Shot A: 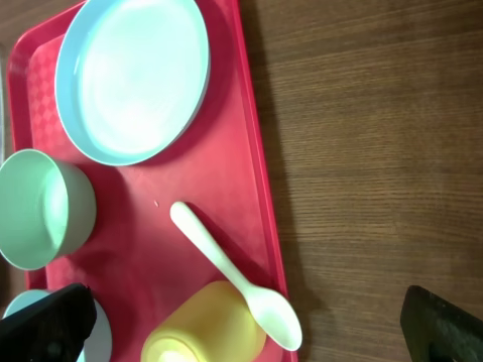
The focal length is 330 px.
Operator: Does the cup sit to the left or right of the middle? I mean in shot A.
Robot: Left.
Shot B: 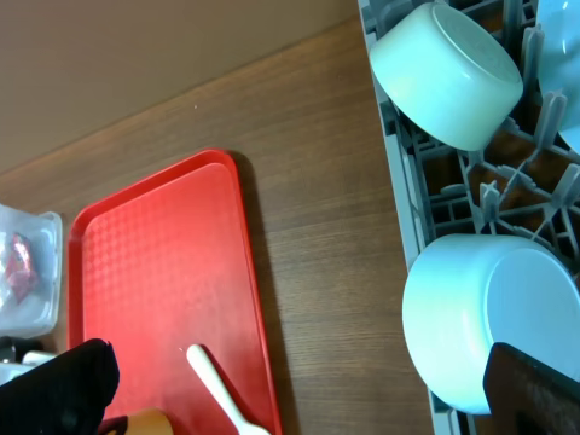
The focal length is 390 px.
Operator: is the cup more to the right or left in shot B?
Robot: Right.
